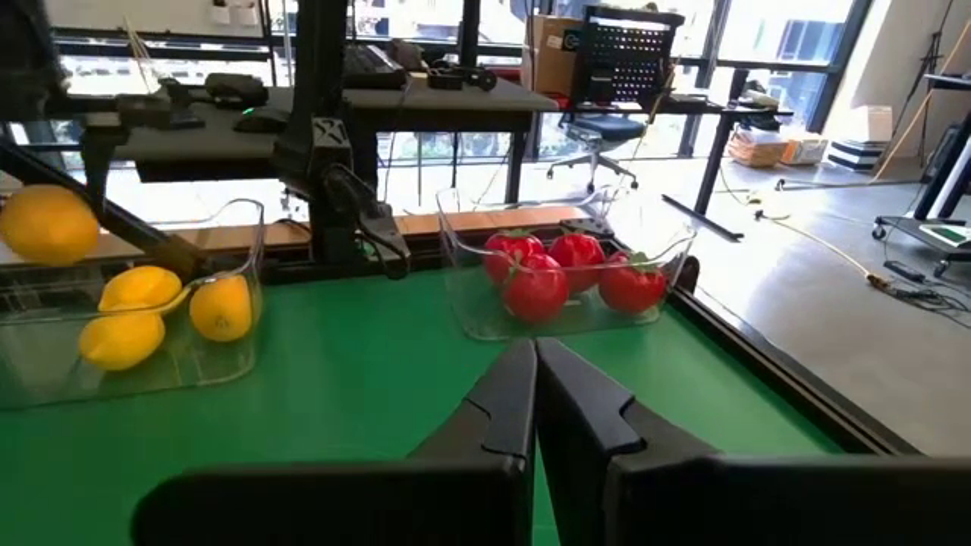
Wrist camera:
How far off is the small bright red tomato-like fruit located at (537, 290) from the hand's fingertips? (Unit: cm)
Approx. 38.1 cm
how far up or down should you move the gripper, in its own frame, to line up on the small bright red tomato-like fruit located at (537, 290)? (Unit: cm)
13.3 cm down
